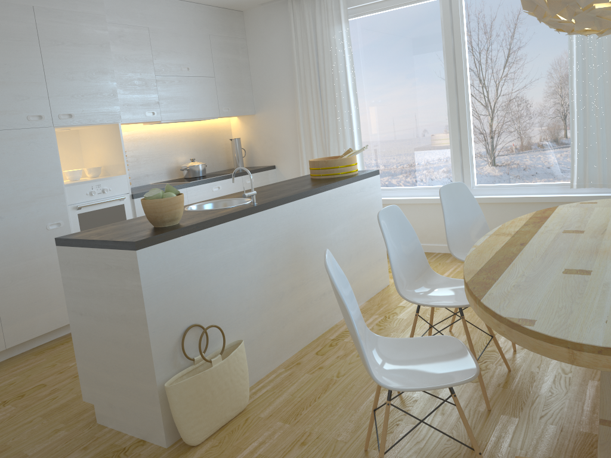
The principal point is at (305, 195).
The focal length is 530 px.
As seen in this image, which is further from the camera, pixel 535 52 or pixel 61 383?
pixel 535 52

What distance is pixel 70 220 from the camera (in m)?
3.96

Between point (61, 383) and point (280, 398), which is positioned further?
point (61, 383)

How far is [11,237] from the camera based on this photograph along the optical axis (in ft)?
11.7

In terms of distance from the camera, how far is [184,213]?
2937 millimetres

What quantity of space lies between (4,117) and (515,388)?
351cm

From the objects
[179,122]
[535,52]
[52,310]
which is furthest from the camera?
[179,122]

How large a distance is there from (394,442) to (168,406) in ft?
3.29

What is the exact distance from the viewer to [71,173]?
4251mm

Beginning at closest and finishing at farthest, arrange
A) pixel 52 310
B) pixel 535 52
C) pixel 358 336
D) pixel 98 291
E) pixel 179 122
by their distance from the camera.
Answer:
pixel 358 336 < pixel 98 291 < pixel 52 310 < pixel 535 52 < pixel 179 122

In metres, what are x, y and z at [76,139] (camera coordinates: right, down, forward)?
(-2.01, -0.49, 4.62)

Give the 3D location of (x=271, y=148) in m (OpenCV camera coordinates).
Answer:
(-0.39, -0.54, 6.05)

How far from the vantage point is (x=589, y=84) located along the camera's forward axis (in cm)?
412

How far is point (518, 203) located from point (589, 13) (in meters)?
2.87

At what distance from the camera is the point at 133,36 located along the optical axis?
15.4 feet

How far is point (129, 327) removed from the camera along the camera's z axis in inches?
93.0

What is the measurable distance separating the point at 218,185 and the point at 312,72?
153cm

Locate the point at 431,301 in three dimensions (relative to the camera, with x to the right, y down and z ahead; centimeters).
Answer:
(61, 51, 254)

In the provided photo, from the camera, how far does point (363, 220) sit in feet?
13.0

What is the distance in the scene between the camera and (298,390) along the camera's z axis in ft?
9.04

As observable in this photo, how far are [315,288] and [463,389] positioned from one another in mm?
1140

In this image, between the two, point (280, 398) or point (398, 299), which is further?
point (398, 299)

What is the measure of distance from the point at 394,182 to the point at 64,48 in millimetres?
3213
